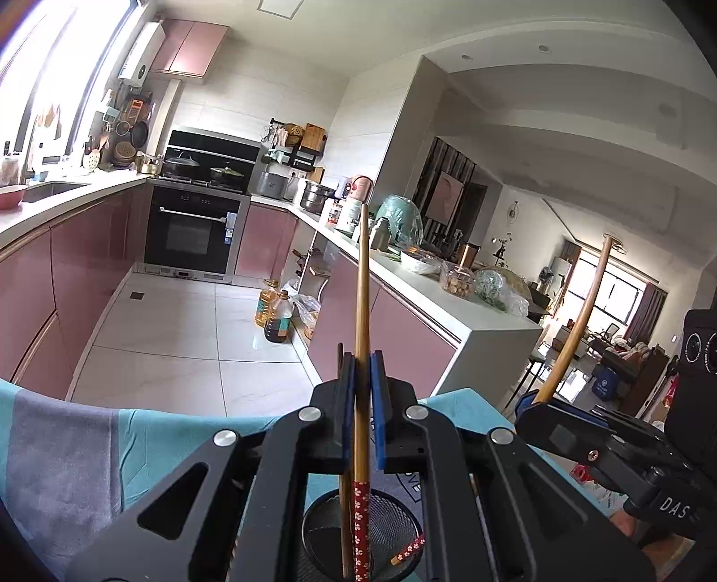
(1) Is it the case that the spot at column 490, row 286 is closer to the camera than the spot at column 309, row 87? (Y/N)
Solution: Y
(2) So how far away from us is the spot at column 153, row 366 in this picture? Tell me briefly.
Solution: It's about 1.08 m away.
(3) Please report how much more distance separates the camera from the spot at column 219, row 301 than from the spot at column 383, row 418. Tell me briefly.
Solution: Around 1.86 m deeper.
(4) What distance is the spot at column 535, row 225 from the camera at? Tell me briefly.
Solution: 4.74 m.
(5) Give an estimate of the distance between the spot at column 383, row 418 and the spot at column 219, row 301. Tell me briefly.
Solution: Just about 2.16 m.
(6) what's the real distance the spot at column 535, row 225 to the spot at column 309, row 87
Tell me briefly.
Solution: Around 4.87 m, point to point.
